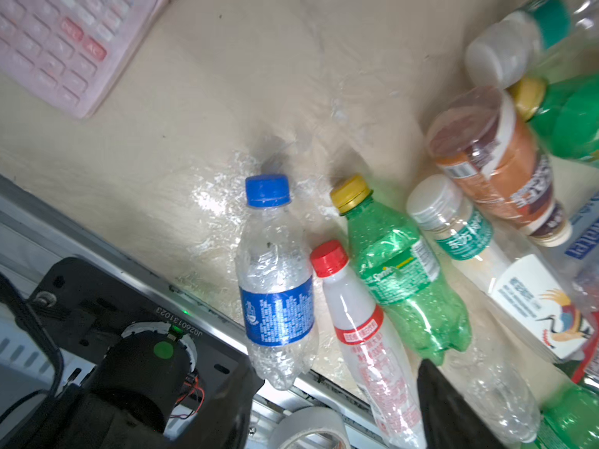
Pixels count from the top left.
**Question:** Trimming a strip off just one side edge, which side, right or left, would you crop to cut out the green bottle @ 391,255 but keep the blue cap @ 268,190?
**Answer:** Right

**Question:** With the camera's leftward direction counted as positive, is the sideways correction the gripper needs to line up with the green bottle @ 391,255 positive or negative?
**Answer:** Negative

